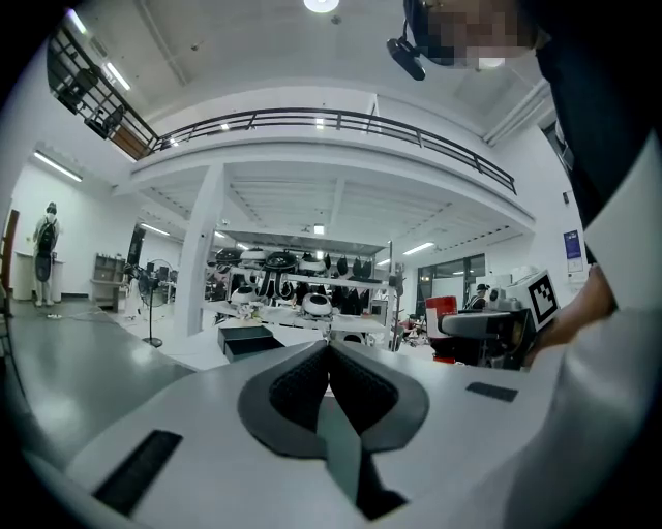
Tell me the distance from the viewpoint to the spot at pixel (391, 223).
I'd estimate 129.5 inches.
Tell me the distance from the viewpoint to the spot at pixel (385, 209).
I'd estimate 107.6 inches.
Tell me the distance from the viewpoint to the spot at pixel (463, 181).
I'd estimate 63.5 inches.
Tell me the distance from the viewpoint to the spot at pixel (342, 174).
I'd estimate 66.8 inches.
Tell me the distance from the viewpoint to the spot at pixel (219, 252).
I'd estimate 61.0 inches.
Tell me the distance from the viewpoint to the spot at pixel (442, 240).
I'd estimate 148.8 inches.
